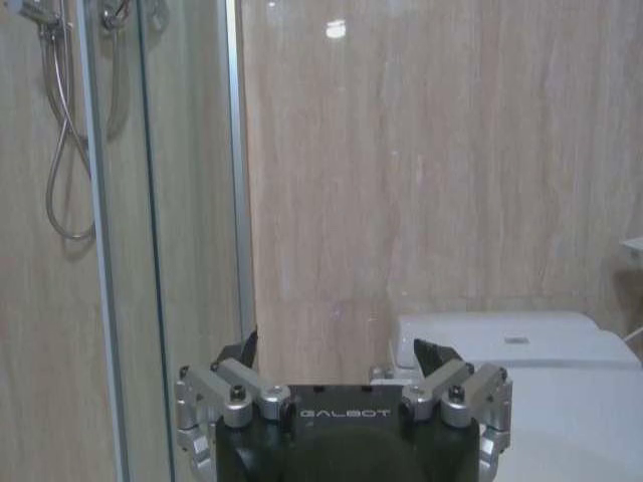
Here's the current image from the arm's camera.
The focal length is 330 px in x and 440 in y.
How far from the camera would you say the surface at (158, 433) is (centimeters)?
50.5
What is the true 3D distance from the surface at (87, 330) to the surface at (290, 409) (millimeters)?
1067
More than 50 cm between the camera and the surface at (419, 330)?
Yes.
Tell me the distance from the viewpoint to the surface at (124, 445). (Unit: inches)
17.0
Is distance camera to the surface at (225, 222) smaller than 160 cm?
Yes.
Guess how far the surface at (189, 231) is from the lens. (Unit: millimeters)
612
